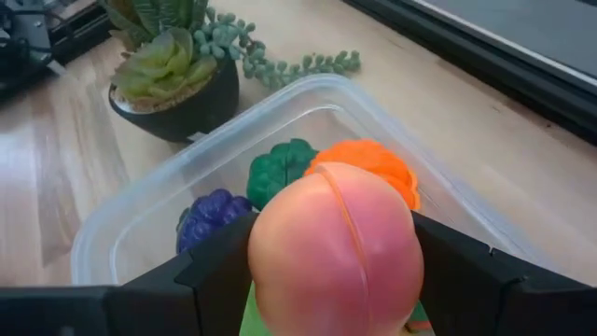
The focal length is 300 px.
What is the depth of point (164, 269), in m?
0.065
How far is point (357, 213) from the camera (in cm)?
7.4
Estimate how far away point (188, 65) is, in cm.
21.1
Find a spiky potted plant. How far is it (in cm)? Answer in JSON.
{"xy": [174, 78], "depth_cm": 20.5}
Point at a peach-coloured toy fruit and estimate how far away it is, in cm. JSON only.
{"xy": [337, 256], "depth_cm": 7.0}
